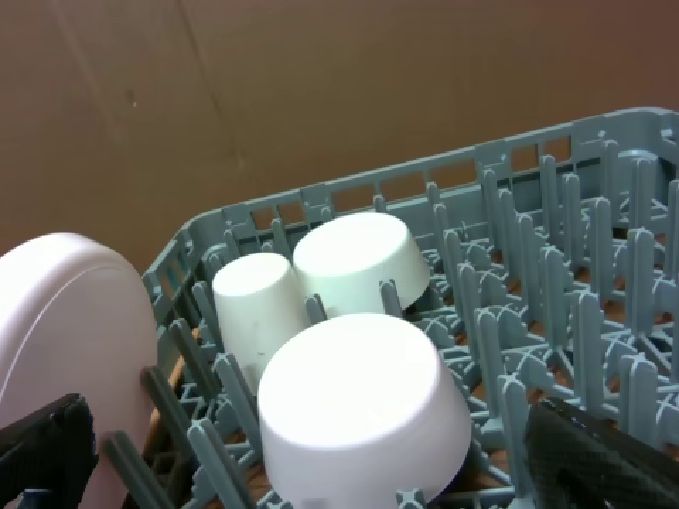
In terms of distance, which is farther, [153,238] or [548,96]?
[153,238]

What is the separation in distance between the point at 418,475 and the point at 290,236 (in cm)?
34.3

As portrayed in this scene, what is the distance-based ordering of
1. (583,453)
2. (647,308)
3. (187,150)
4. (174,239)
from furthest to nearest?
(187,150)
(174,239)
(647,308)
(583,453)

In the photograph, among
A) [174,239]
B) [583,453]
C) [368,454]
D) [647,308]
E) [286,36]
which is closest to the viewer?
[583,453]

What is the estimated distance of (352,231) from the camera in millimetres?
385

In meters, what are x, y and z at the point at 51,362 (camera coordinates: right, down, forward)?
(-0.122, 0.046, 0.187)

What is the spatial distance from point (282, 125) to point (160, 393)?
1.219ft

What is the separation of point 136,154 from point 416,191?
1.179ft

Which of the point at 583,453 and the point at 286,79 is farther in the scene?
the point at 286,79

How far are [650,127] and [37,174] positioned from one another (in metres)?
0.71

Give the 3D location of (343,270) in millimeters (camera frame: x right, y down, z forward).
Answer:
(2, 12, 342)

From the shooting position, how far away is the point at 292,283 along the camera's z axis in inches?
12.44

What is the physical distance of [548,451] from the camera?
90 millimetres

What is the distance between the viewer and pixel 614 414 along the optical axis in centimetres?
27.0

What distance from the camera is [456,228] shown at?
0.48 m

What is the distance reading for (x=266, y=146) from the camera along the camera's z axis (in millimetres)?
574

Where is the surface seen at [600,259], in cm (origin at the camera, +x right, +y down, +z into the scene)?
(19.4, 0.4, 35.3)

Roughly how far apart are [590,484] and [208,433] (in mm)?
193

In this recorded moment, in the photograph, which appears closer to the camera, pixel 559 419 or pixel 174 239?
pixel 559 419

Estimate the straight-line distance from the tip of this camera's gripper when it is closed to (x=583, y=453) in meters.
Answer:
0.05

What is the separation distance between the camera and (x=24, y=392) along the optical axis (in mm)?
170

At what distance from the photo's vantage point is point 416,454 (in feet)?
0.68

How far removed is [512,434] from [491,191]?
31.2cm

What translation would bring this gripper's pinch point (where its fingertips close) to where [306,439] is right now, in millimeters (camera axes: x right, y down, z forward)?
(-9, 49, 113)

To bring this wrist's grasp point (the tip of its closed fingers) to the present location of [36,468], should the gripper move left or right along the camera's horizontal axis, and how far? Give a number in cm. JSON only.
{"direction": "left", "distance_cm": 4.4}

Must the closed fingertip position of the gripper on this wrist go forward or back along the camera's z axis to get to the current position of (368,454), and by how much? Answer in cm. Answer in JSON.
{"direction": "forward", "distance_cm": 10.7}

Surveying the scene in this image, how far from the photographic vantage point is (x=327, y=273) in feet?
1.14
